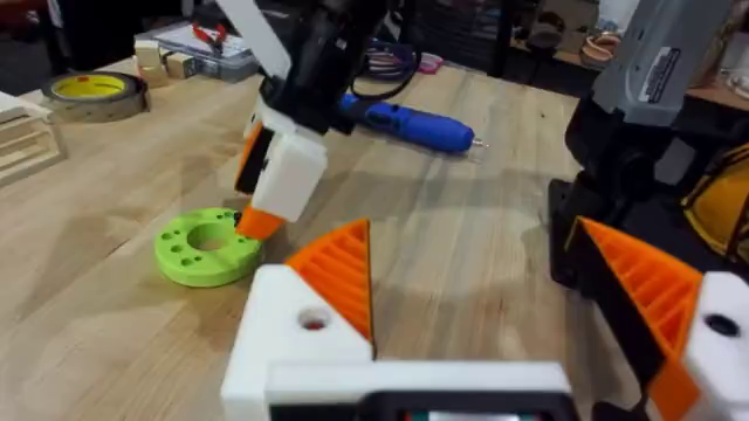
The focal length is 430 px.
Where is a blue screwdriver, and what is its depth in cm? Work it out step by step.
Location: (435, 132)
Endpoints: (408, 141), (416, 110)
Size in pixels = √((416 − 408)² + (141 − 110)²) = 32 px
Physical size ≈ 4.3 cm
Depth = focal length × physical size / size in pixels = 430 × 4.3 / 32 = 57.8 cm
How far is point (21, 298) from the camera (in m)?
0.32
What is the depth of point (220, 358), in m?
0.31
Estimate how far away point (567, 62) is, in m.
1.75
